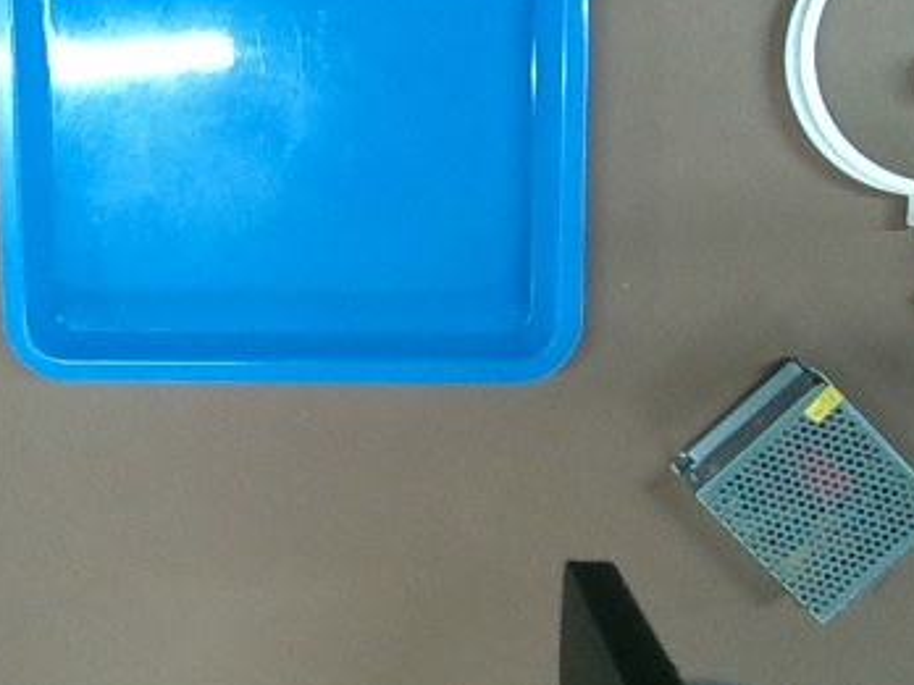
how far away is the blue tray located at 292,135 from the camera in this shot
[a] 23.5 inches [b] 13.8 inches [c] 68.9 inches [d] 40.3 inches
a
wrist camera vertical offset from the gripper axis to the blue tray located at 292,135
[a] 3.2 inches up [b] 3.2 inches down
a
